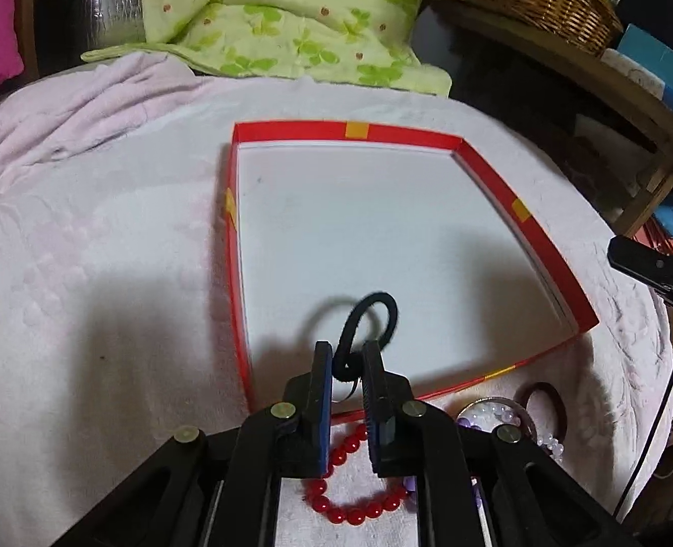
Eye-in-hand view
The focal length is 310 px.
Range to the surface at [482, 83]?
0.874 m
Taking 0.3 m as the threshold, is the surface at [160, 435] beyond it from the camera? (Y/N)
N
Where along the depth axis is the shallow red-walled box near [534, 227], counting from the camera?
0.249 m
